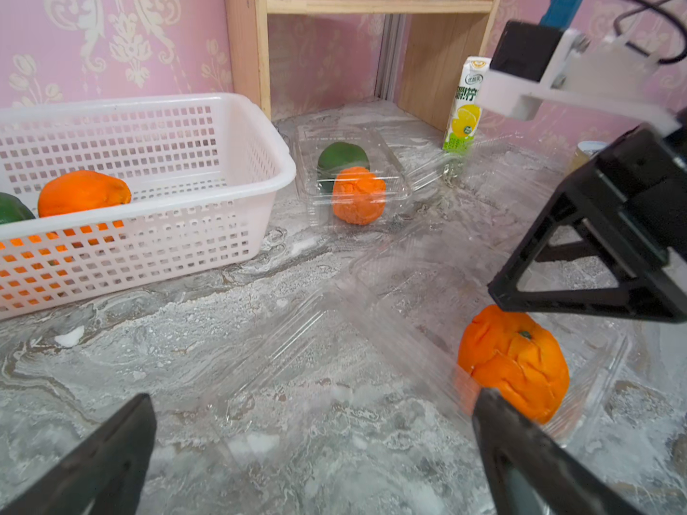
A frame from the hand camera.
Input: Suppose the robot picks up the bright orange at pixel (510, 356), then the green fruit at pixel (343, 155). Which way does its hand move between the picks, right or left?
A. right B. left
Output: B
Input: If the image were rotated 90 degrees counterclockwise, would the green fruit at pixel (343, 155) be below or above the bright orange at pixel (510, 356)?
A. above B. below
Output: B
Input: With only the camera's flash lighting them and equally reflective surfaces, which should I tell someone will look brighter, the bright orange at pixel (510, 356) or the green fruit at pixel (343, 155)?
A. the green fruit B. the bright orange
Output: B
Input: Someone says the green fruit at pixel (343, 155) is farther from the camera than the bright orange at pixel (510, 356). Are they right?
A. no B. yes
Output: B
